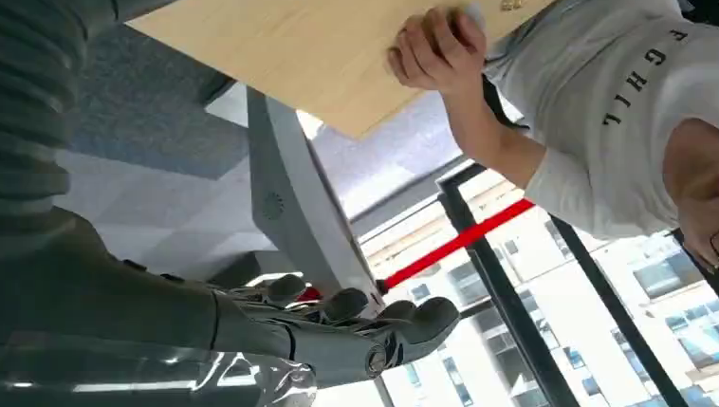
Of the point at (196, 239) and the point at (604, 72), the one in front from the camera's view is the point at (604, 72).
The camera is separated from the point at (415, 22) by 0.5 m.
The range from the camera to the point at (474, 320) is 3.5 m.
Between the point at (371, 64) and the point at (402, 231), the object deeper in the scene is the point at (402, 231).
The point at (92, 93) appears at a camera distance of 1.3 m.
Taking depth into account, the point at (196, 239) and the point at (92, 93) are 1.5 m apart.
